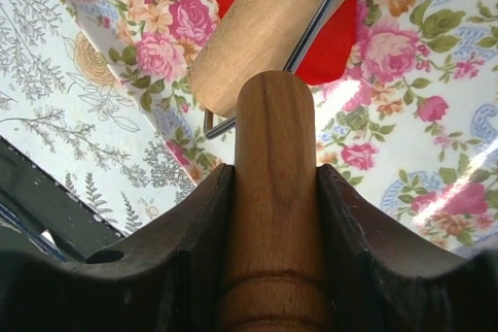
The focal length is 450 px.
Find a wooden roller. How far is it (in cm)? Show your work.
Location: (262, 25)
Edges: (234, 0), (297, 42)
Size in the image = sqrt((297 - 234)^2 + (42 - 0)^2) = 76 px
True size: about 3.4 cm
Distance from the camera = focal length * true size / size in the image = 450 * 3.4 / 76 = 20.1 cm
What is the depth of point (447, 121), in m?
0.246
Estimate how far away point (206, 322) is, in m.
0.085
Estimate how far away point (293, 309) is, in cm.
9.5
